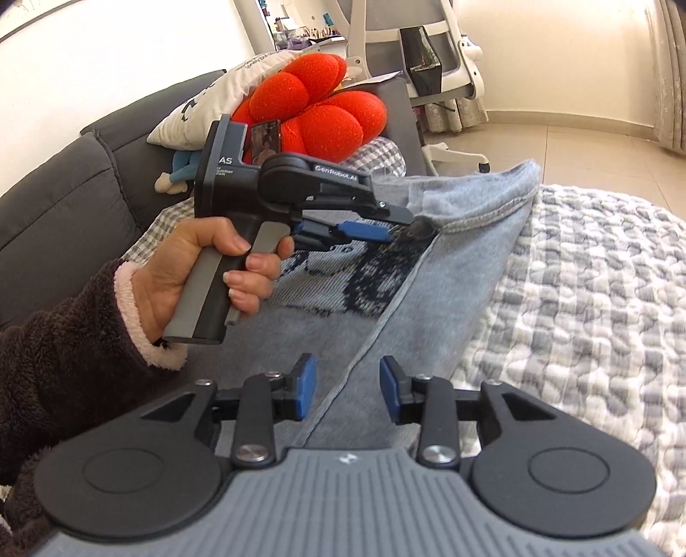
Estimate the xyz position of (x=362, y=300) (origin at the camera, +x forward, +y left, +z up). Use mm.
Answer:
(266, -14, -14)

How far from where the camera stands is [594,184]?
0.98 m

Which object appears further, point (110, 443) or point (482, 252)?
point (482, 252)

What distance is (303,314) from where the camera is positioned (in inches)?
10.88

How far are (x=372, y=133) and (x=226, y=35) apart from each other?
3.641ft

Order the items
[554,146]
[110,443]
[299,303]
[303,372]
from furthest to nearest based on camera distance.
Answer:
[554,146] → [299,303] → [303,372] → [110,443]

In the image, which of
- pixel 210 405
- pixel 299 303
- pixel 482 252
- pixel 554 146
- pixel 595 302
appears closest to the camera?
pixel 210 405

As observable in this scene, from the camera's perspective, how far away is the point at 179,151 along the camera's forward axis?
0.75 m

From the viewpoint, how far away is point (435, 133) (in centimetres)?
186.3

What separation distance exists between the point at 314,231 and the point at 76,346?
24.3 centimetres

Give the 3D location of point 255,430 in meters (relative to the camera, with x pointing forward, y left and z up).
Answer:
(0.064, 0.020, -0.033)

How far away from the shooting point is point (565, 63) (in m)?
1.24

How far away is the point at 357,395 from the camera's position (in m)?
0.19

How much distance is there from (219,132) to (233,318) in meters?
0.14

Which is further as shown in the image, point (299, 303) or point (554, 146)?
point (554, 146)

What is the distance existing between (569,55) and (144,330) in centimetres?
230.9

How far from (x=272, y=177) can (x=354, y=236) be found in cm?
11.1

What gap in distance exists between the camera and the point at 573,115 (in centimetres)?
142.1

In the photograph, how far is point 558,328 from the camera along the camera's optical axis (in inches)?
7.34

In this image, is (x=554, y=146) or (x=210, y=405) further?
(x=554, y=146)

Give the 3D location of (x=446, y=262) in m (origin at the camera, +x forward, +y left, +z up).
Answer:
(0.262, -0.086, 0.019)

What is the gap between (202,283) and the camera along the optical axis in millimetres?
208

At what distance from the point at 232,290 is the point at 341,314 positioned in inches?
3.59
